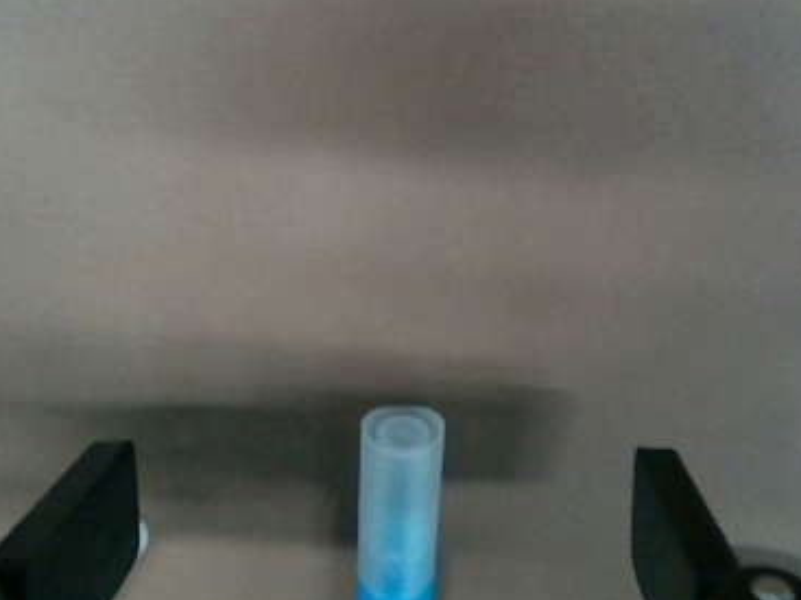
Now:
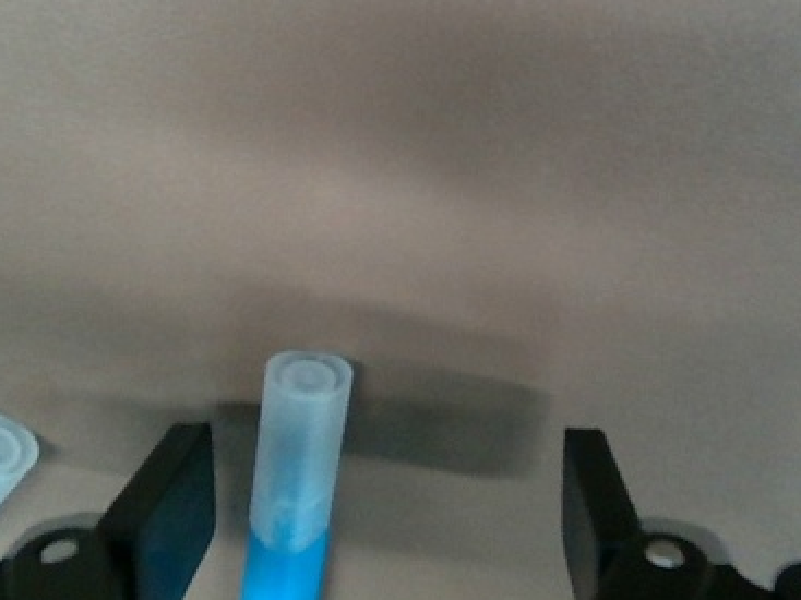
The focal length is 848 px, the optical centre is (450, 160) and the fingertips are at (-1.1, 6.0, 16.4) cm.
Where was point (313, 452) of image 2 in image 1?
[416, 506]
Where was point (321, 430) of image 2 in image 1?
[421, 484]
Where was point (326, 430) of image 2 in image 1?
[425, 484]
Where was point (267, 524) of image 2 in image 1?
[377, 578]
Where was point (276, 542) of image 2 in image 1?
[387, 595]
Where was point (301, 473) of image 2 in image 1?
[406, 527]
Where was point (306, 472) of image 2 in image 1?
[411, 525]
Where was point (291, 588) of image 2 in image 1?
out of view
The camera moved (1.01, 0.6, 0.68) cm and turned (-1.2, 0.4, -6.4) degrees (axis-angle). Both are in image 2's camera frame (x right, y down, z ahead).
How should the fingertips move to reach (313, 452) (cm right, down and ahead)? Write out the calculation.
Match in image 1: (416, 506)
Lens distortion: small
Corrected for the turn = (416, 506) rotated by (1.2, -0.4, 6.4) degrees = (373, 479)
Disparity in x = 373 − 313 = 60 px
Pixels from centre = 373 − 450 = -77 px
Depth = (focal length × move right − pixels from centre × move ahead) / disparity = (848 × 1.01 − (-77) × 0.68) / 60 = (856.48 − (-52.36)) / 60 = 908.84 / 60 = 15.1 cm
Right of the camera = (x − centre x) × depth / focal length = (313 − 450) × 15.1 / 848 = -2.4 cm
Down from the camera = (y − centre y) × depth / focal length = (452 − 160) × 15.1 / 848 = 5.2 cm
From the fingertips = (right, down, depth) − fingertips = (-2.4, 5.2, 15.1) − (-1.1, 6.0, 16.4) = (-1.3, -0.8, -1.3) cm
Is that point where the fingertips would close? yes
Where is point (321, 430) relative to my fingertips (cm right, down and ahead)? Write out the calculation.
Match in image 1: (421, 484)
Lens distortion: small
Corrected for the turn = (421, 484) rotated by (1.2, -0.4, 6.4) degrees = (381, 458)
Disparity in x = 381 − 321 = 60 px
Pixels from centre = 381 − 450 = -69 px
Depth = (focal length × move right − pixels from centre × move ahead) / disparity = (848 × 1.01 − (-69) × 0.68) / 60 = (856.48 − (-46.92)) / 60 = 903.4 / 60 = 15.1 cm
Right of the camera = (x − centre x) × depth / focal length = (321 − 450) × 15.1 / 848 = -2.3 cm
Down from the camera = (y − centre y) × depth / focal length = (430 − 160) × 15.1 / 848 = 4.8 cm
From the fingertips = (right, down, depth) − fingertips = (-2.3, 4.8, 15.1) − (-1.1, 6.0, 16.4) = (-1.2, -1.2, -1.3) cm
Is that point where the fingertips would close? maybe
